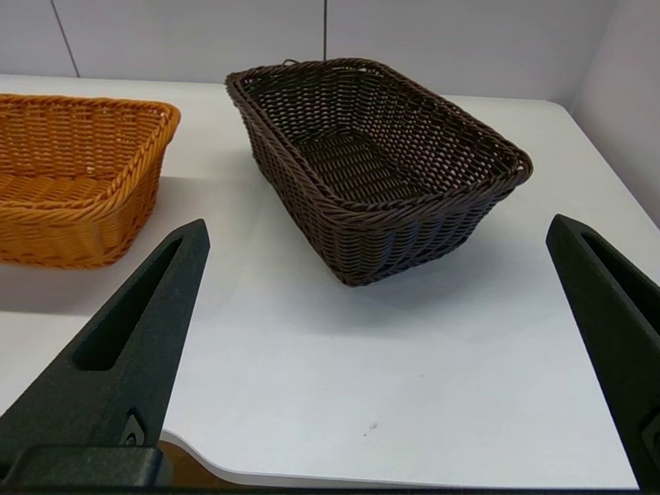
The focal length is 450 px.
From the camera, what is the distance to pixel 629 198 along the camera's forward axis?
0.591 meters

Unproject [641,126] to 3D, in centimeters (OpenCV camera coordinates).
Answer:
(42.0, -16.4, 60.7)

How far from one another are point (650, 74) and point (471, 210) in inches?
16.46

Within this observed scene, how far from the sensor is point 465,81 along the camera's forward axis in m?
0.748

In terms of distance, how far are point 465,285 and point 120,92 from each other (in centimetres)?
62.5

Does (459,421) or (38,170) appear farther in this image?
(38,170)

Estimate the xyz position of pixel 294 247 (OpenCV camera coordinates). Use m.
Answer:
(-0.037, 0.001, 0.458)

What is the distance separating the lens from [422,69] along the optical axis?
0.736m

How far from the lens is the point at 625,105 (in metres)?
0.639

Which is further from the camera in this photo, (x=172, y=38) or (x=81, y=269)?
(x=172, y=38)

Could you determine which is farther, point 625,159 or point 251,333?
point 625,159

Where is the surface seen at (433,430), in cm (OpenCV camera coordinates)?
(7.6, 13.4, 32.4)

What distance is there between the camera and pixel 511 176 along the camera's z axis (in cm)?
39.0

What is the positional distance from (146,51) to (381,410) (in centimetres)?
68.4

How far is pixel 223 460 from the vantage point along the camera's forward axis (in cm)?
29.2

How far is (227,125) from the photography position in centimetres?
65.4

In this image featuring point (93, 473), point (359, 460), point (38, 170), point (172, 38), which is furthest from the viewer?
point (172, 38)

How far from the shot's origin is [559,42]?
70.7 centimetres

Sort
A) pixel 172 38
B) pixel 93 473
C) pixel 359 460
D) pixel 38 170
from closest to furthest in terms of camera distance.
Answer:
1. pixel 93 473
2. pixel 359 460
3. pixel 38 170
4. pixel 172 38

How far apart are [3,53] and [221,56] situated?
0.390 metres

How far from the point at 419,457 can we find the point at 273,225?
0.902 feet

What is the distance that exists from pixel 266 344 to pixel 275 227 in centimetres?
15.2

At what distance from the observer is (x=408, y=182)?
0.536 metres
